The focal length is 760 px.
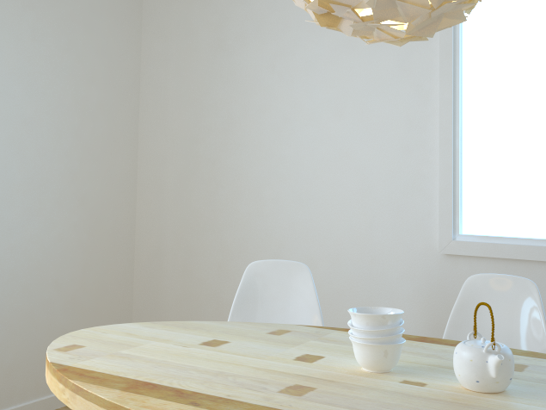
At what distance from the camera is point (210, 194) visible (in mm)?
4313

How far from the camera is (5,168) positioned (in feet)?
12.3

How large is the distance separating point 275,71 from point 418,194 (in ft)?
3.38

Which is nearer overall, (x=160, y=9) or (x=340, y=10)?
(x=340, y=10)

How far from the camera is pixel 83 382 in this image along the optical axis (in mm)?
1919

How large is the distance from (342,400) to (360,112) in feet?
7.29

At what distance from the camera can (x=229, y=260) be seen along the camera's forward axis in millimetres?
4255

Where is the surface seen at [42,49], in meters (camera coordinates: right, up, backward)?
(-1.20, 0.81, -3.89)

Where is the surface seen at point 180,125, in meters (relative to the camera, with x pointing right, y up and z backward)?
(-0.54, 0.46, -4.41)

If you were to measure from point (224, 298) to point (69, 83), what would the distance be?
57.1 inches

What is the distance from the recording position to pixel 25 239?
3.87 m

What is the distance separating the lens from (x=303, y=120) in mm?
4003

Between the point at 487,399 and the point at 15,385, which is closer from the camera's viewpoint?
the point at 487,399

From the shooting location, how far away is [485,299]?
2.87m

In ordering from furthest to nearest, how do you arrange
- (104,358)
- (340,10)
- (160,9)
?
(160,9) → (104,358) → (340,10)

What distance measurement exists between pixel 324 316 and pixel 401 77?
127 centimetres

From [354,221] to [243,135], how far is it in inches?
31.6

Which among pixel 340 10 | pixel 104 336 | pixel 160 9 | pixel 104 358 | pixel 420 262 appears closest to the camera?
pixel 340 10

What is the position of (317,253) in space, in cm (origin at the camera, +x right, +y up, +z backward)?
(23, -25, -398)

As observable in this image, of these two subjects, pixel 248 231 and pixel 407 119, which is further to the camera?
pixel 248 231

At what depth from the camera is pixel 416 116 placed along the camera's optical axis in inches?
145

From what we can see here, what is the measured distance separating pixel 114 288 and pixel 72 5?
64.0 inches

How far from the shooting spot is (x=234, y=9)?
4206 millimetres
